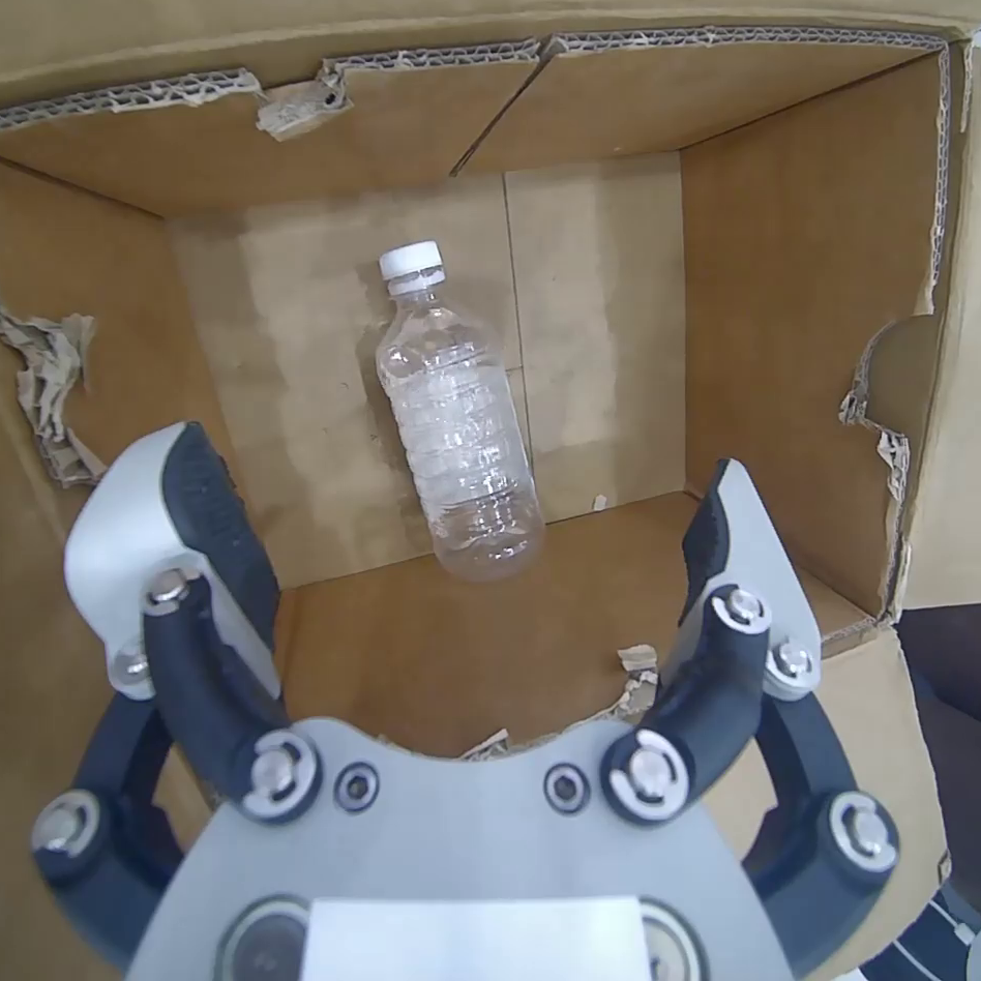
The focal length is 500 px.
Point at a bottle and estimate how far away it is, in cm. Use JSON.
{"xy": [454, 404], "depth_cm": 25.6}
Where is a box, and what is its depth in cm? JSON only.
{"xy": [783, 300], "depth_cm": 24.3}
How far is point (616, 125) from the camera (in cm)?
21.3
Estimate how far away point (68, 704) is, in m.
0.12
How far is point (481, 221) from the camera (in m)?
0.28
